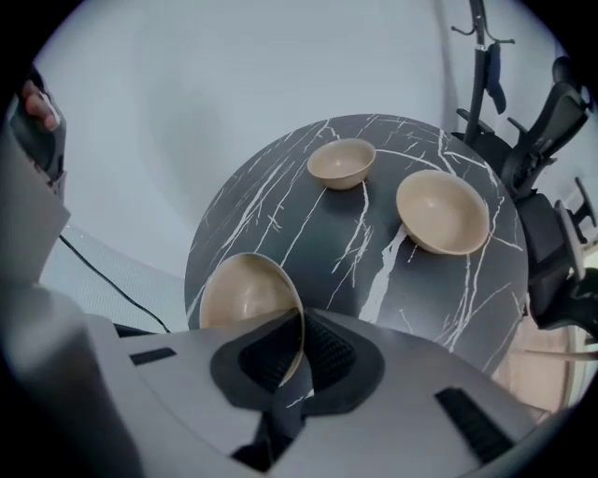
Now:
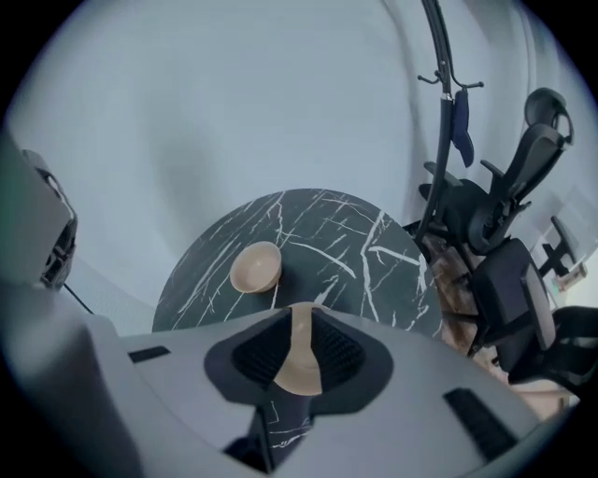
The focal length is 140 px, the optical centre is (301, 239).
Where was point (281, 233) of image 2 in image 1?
hidden
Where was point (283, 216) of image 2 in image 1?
[339, 134]
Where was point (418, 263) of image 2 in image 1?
[485, 167]
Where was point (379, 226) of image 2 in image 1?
[444, 139]
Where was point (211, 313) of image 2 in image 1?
[276, 229]
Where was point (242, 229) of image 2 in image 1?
[290, 152]
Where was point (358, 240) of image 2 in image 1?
[431, 146]
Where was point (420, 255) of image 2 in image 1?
[484, 162]
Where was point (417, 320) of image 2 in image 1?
[500, 206]
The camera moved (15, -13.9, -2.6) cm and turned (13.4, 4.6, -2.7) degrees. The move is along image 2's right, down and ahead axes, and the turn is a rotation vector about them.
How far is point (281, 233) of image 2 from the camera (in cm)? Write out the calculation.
Same point in image 1: hidden, so can't triangulate
Estimated depth ≈ 39.2 cm
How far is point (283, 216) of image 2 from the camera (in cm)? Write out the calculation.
Same point in image 1: (339, 134)
Lens distortion: too large to triangulate
Estimated depth ≈ 44.5 cm
